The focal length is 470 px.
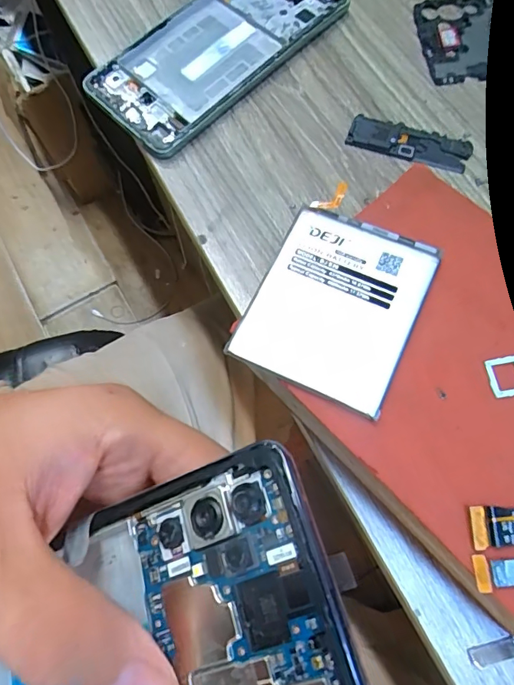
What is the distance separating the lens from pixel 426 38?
281 mm

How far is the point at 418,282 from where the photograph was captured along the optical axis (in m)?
0.19

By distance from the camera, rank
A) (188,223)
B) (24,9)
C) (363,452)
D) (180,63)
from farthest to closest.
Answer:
(24,9), (180,63), (188,223), (363,452)

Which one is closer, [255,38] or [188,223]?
[188,223]

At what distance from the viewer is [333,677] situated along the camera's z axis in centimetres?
10.5

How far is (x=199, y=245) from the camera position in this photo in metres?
0.25

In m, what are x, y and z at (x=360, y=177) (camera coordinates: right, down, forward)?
(0.056, -0.090, 0.258)

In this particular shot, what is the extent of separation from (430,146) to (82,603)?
0.26 m

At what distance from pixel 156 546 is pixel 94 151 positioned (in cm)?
95.0

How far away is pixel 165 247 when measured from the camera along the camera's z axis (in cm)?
110.0

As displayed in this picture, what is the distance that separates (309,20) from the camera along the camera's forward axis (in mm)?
286

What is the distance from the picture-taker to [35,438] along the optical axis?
13.9cm

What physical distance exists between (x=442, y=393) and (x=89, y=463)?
12.5cm

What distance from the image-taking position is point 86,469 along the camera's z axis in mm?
138

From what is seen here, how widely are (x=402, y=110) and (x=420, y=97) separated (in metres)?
0.01

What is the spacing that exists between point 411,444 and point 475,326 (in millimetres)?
55

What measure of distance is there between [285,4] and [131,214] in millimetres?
832

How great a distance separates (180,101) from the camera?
0.27m

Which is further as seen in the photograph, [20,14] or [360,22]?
[20,14]

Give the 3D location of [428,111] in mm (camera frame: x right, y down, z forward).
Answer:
(96, -129, 265)

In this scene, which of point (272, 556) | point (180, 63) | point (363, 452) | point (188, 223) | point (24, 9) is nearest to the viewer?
point (272, 556)

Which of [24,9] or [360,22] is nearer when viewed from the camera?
[360,22]

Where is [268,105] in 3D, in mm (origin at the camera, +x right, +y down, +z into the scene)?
(7, -137, 274)
